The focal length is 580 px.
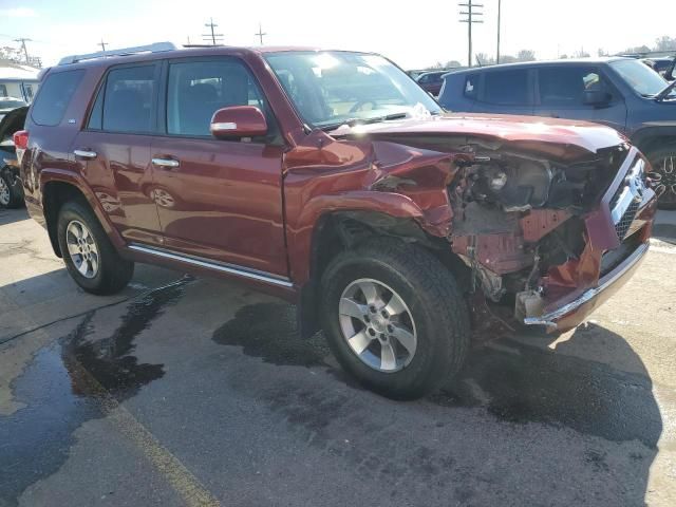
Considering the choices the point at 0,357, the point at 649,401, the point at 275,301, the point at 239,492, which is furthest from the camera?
the point at 275,301

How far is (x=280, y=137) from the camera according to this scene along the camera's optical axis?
334cm

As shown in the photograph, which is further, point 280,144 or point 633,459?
point 280,144

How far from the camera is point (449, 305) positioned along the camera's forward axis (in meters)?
2.82

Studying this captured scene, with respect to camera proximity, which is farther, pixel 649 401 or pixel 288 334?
pixel 288 334

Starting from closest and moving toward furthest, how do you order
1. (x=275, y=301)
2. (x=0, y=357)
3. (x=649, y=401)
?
(x=649, y=401)
(x=0, y=357)
(x=275, y=301)

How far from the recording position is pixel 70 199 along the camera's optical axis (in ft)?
17.0

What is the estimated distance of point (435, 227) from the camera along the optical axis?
9.00ft

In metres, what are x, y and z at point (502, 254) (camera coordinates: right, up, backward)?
(0.79, 0.00, -2.79)

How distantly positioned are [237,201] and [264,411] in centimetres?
128

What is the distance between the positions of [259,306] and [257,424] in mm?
1756

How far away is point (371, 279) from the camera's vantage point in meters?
3.04

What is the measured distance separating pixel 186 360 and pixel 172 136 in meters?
1.54

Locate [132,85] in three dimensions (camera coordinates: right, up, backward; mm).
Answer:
(-1562, 1281, -4379)

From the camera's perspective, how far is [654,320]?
3977 millimetres

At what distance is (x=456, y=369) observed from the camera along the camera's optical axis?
2.96 meters

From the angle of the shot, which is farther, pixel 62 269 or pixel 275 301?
pixel 62 269

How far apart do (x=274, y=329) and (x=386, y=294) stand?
1.43 m

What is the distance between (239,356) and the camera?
389cm

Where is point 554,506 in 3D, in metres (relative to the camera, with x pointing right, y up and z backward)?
(0.88, -1.03, -2.34)

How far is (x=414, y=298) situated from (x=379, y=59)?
2.39 metres

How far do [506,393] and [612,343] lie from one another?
975mm

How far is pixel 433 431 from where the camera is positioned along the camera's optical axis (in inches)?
114
